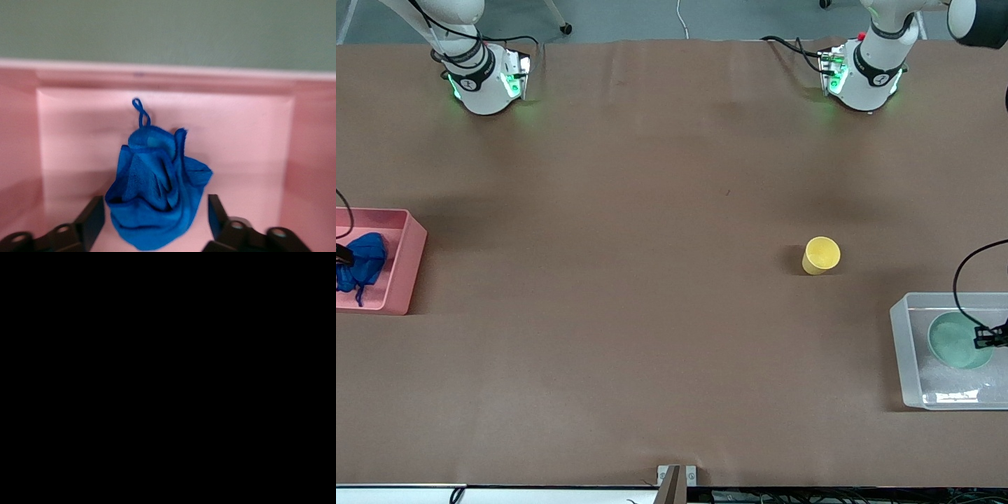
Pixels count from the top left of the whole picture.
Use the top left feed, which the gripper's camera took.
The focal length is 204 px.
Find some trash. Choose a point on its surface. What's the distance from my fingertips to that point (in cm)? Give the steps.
Where the fingertips would meet: at (155, 200), depth ≈ 16.4 cm
Trash: at (155, 195), depth ≈ 22.5 cm
Ahead = object depth − fingertip depth = 22.5 − 16.4 = 6.1 cm
Right of the fingertips ≈ -0.5 cm
Down from the fingertips ≈ 1.6 cm
Straight-line distance = √(ahead² + right² + down²) = √(6.1² + (-0.5)² + 1.6²) = 6.3 cm
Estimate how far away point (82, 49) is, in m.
0.224
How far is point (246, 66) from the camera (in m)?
0.237
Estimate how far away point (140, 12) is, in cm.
22.1
